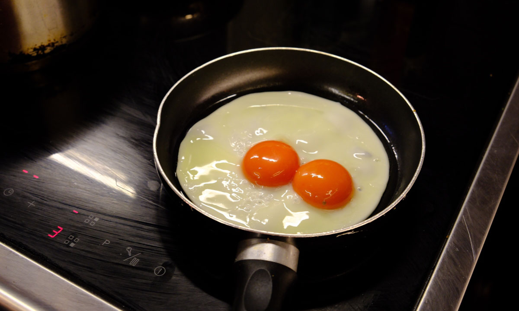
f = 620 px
Q1. how long the pan rim near (271,233) in real life
In inches, please.
A1. 6.5

Q2. how long the fried egg near (307,141) is in inches?
A2. 6.2

Q3. What's the z-distance of the pan rim near (271,233) from the camera in inches?
A3. 14.3

Q4. Estimate the true distance between the pan rim near (271,233) and the egg yolk near (323,184). In inches, please.
A4. 2.9

Q5. check: width of the egg yolk near (323,184) < 3 inches? (Y/N)
A5. Y

Q6. What depth would a depth sensor at the camera report for the egg yolk near (323,184) in inches?
A6. 16.6

